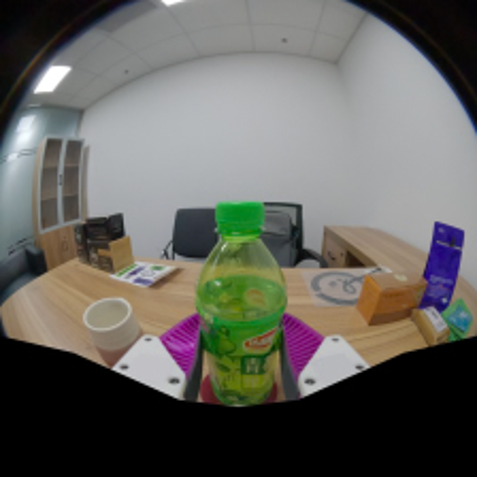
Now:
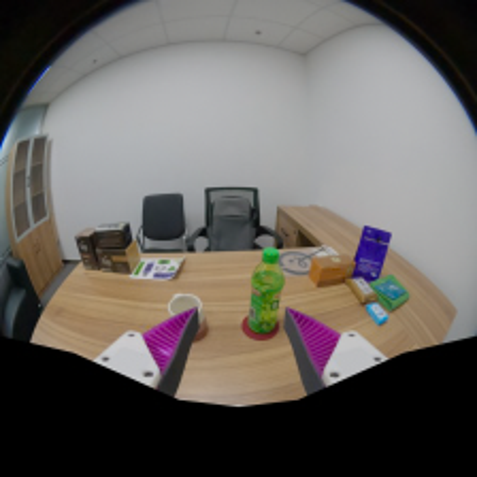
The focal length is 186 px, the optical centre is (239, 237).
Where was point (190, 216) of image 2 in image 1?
hidden
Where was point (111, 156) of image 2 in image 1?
[148, 167]
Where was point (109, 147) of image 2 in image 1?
[146, 158]
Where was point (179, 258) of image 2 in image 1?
[174, 266]
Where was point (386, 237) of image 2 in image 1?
[459, 239]
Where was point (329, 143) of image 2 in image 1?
[376, 152]
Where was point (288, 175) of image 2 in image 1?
[337, 193]
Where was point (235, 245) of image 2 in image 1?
hidden
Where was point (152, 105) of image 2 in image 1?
[188, 117]
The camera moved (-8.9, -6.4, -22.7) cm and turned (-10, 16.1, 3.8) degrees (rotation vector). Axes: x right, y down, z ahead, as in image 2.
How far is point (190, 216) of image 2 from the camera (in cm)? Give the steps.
In image 1: hidden, so can't triangulate
Estimated depth ≈ 170.2 cm
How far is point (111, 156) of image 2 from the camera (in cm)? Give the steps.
In image 1: (148, 167)
Lens distortion: too large to triangulate
Estimated depth ≈ 134.9 cm
